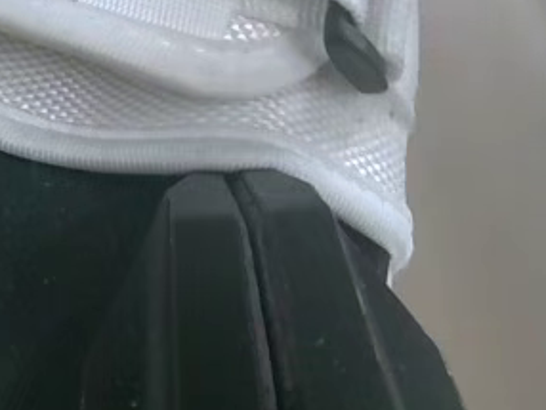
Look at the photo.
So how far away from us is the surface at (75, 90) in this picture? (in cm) Around 10.0 cm.
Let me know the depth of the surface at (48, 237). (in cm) Around 9.6 cm.
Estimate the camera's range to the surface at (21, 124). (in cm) Around 9.8 cm.
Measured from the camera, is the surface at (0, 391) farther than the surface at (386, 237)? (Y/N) N.
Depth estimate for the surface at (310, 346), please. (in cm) Around 6.1 cm.
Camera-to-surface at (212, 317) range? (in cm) Around 6.1 cm.
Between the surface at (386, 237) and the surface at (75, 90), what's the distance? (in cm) Around 4.9 cm.
